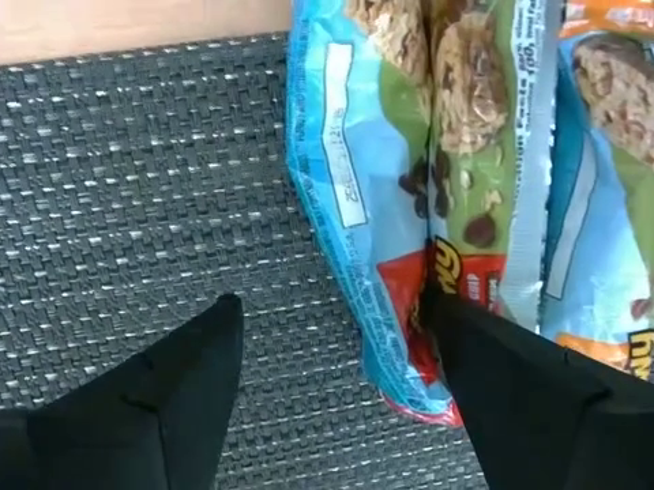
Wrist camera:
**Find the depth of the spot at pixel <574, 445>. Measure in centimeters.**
6.2 cm

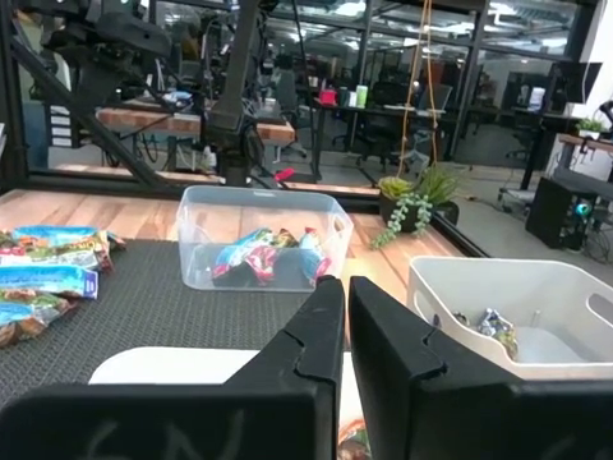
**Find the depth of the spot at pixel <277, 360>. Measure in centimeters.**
6.3 cm

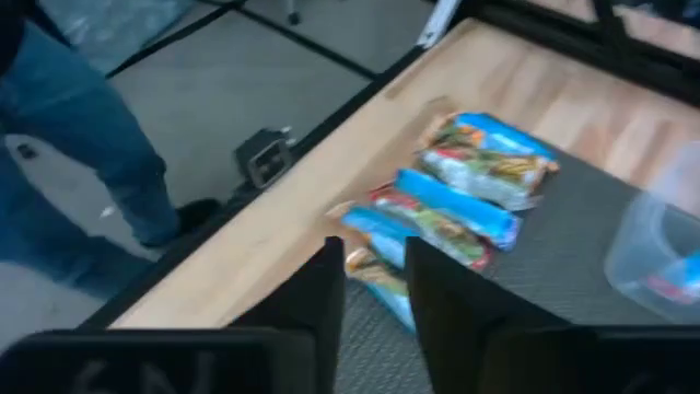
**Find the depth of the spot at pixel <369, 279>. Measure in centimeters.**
30.7 cm

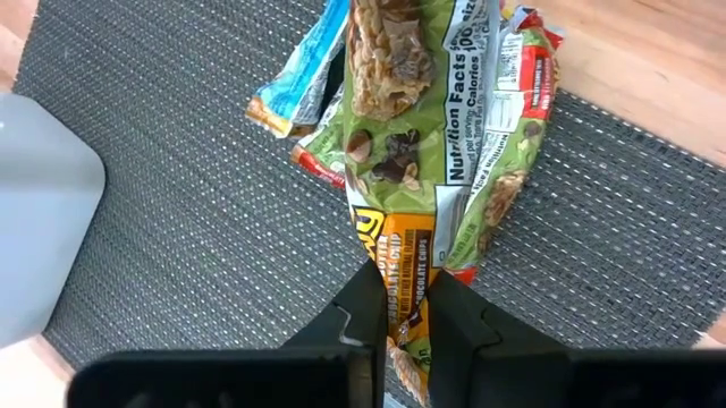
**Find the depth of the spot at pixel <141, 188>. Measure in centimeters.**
26.9 cm

